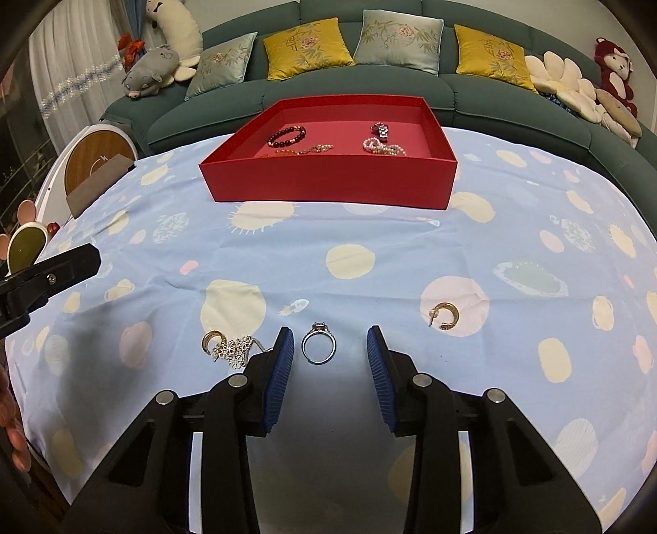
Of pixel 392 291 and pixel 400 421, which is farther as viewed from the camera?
pixel 392 291

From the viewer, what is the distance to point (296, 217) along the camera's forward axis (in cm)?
21.6

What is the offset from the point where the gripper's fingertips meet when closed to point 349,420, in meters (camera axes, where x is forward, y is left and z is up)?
(-0.018, -0.009, -0.042)

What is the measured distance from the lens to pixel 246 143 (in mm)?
293

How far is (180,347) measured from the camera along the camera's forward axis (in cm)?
14.7

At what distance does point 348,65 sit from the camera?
35.87 inches

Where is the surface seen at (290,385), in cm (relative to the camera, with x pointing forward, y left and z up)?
(12.8, 2.1, -6.5)

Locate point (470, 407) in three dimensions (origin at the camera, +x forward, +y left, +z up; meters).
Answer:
(0.066, -0.048, -0.047)

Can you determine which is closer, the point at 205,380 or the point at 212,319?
the point at 205,380

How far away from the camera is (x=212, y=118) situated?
2.746 ft

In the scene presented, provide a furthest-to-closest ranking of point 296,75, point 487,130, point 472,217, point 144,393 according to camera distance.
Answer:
point 296,75
point 487,130
point 472,217
point 144,393

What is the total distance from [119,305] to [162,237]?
0.090m

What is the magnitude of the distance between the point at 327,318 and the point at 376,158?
0.125 metres

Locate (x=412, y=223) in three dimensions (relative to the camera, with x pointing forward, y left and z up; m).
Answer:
(0.196, -0.068, 0.035)

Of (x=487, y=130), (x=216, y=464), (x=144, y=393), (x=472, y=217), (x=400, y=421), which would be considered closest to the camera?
(x=216, y=464)

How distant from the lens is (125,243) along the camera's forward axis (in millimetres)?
239

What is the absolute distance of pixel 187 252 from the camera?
0.682 feet

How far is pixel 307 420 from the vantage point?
11.4cm

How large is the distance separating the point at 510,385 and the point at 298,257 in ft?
0.553

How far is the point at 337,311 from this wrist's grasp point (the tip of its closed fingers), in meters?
0.027

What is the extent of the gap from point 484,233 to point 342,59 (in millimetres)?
1184

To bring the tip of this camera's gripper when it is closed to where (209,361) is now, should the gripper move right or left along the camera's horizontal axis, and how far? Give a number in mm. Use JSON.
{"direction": "left", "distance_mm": 77}

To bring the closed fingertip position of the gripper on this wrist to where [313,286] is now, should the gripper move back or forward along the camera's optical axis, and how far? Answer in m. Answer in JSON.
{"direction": "forward", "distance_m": 0.039}

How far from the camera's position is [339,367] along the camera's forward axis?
131 mm

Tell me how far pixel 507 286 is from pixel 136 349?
28.2 centimetres

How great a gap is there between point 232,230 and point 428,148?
0.254m

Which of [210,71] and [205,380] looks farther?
[210,71]
